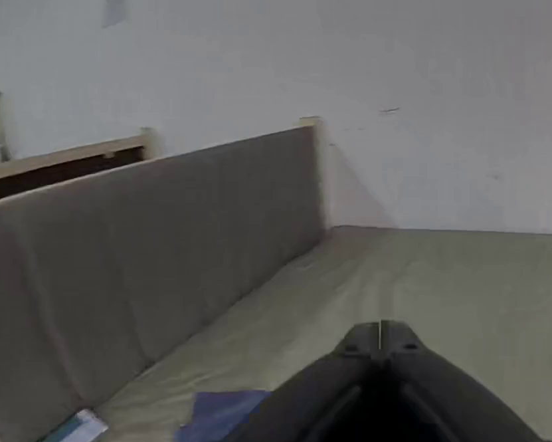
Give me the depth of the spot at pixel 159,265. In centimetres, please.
70.8 centimetres

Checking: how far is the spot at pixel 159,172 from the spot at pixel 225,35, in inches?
35.0 inches

